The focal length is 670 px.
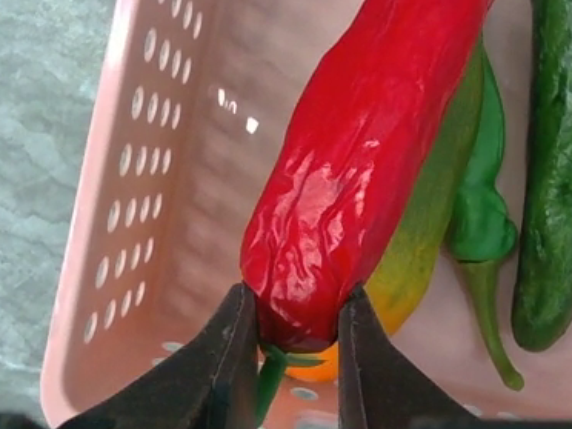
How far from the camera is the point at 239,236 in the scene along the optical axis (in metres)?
0.242

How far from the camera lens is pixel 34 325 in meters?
0.248

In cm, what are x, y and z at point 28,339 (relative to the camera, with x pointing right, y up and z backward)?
(-9.4, -4.5, -24.9)

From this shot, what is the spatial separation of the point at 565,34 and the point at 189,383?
0.178 m

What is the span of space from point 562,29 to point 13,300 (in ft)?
0.696

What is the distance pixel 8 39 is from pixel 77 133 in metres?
0.040

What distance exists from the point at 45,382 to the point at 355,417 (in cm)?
10.9

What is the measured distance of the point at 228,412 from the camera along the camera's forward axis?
0.268 feet

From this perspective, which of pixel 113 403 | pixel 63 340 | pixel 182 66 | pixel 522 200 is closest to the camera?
pixel 113 403

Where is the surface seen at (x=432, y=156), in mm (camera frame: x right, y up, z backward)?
(40, 16, -180)

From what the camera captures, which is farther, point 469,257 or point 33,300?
point 33,300

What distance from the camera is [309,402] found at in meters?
0.208

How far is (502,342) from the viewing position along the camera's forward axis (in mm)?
245

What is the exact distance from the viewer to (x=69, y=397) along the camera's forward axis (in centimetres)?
16.5

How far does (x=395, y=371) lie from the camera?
0.308 feet

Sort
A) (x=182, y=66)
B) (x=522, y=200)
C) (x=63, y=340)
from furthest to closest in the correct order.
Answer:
(x=522, y=200), (x=182, y=66), (x=63, y=340)

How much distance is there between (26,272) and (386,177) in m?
0.163

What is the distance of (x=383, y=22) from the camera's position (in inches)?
5.52

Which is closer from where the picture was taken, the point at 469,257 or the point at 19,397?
the point at 469,257

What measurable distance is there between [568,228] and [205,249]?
0.126 meters

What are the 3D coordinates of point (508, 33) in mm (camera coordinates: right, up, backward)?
(79, 64, -232)

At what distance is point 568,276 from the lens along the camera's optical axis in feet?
0.713
